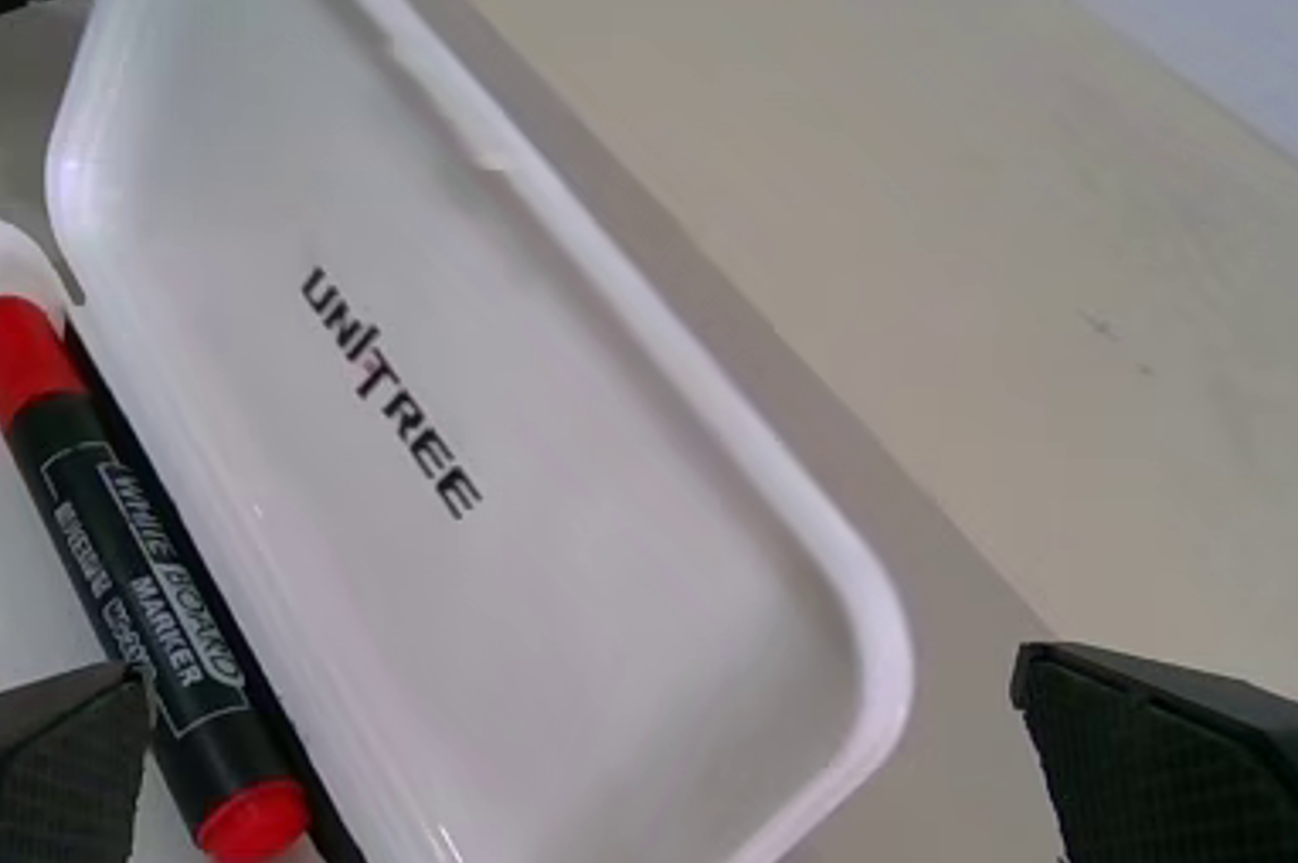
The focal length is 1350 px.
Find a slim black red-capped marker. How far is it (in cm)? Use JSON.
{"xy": [236, 789], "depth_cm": 19.5}
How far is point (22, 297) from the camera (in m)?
0.260
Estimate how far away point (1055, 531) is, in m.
0.336
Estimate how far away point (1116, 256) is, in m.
0.445
